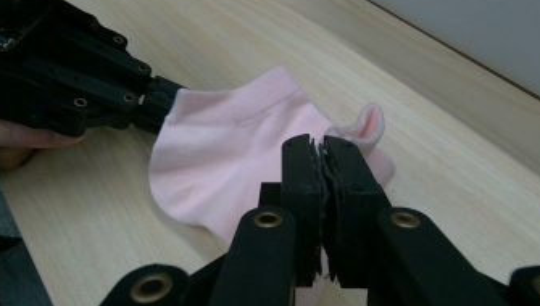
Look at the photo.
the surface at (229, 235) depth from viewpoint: 17.4 centimeters.
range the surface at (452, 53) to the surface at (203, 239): 18.7 centimeters.
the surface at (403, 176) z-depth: 18.2 centimeters.
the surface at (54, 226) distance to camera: 20.1 centimeters.
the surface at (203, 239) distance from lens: 18.4 centimeters.
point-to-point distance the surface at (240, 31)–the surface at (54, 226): 17.2 centimeters.
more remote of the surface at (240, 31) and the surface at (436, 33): The surface at (240, 31).
